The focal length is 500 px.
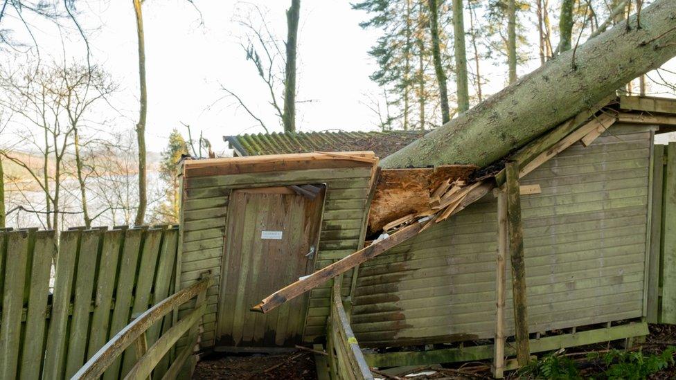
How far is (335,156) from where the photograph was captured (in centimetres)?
541

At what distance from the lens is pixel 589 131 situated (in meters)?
6.57

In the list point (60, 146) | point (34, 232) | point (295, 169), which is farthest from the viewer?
point (60, 146)

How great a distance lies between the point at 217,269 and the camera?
5785 mm

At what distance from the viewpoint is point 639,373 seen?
6074 millimetres

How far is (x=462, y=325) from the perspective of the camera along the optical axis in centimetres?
688

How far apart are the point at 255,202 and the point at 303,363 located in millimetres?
2252

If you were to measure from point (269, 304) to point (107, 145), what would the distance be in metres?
20.8

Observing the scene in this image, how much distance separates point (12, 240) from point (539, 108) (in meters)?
5.75

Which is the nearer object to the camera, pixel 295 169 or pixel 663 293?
pixel 295 169

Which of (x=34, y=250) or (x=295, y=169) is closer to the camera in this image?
(x=34, y=250)

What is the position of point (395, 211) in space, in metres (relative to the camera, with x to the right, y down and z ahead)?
(0.71, 0.27, 6.30)

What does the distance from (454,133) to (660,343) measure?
4.27 meters

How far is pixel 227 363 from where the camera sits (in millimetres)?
6340

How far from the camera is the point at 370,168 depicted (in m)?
5.60

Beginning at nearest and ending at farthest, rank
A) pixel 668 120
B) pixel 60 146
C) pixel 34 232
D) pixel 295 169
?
pixel 34 232 < pixel 295 169 < pixel 668 120 < pixel 60 146

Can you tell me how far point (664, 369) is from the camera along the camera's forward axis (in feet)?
21.2

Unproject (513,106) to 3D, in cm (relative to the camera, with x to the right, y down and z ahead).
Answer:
(217, -104, 624)

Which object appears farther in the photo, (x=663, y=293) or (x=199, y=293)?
(x=663, y=293)

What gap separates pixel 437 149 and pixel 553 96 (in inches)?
59.6

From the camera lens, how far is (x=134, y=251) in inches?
200

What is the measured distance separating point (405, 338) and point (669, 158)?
452cm

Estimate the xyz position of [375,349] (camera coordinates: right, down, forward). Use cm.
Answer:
(51, 219, 695)
